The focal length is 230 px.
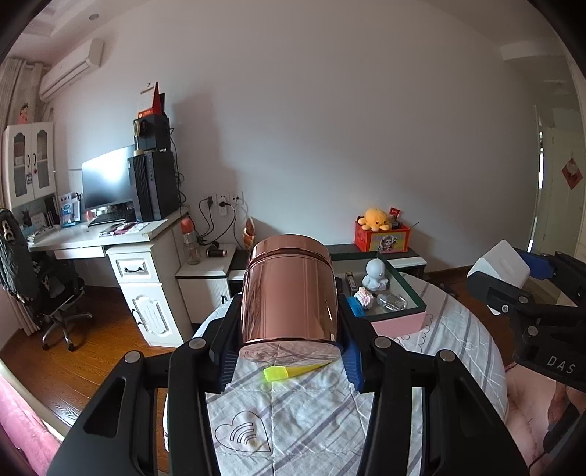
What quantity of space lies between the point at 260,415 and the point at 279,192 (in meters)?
1.291

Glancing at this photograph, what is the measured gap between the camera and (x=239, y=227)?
144.2 centimetres

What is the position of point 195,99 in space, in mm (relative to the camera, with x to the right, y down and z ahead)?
(-612, -889, 1149)

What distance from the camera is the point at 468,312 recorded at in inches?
14.12

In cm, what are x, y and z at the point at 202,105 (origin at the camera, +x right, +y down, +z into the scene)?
(-56.7, -84.0, 116.8)

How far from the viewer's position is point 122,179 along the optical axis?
1113mm

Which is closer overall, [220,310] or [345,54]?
[220,310]

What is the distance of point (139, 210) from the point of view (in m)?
1.009

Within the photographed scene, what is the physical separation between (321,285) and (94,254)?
1.291 m

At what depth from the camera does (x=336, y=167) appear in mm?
1381

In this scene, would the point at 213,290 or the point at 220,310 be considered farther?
the point at 213,290

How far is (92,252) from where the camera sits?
83.8 centimetres

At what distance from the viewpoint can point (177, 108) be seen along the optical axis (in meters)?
1.151

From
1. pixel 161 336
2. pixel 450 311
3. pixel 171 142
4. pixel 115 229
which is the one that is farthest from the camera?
pixel 171 142

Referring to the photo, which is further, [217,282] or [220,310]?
[217,282]

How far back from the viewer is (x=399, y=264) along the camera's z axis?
48.91 inches

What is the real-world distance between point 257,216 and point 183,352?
140.1 cm

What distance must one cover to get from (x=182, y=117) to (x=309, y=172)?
91.2cm

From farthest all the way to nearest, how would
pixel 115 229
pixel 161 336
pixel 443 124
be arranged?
pixel 443 124 > pixel 161 336 > pixel 115 229

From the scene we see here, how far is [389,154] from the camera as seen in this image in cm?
137.2

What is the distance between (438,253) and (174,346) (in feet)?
6.906

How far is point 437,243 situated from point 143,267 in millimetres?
2066

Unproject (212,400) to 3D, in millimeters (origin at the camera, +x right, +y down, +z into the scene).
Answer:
(-107, 218, 231)
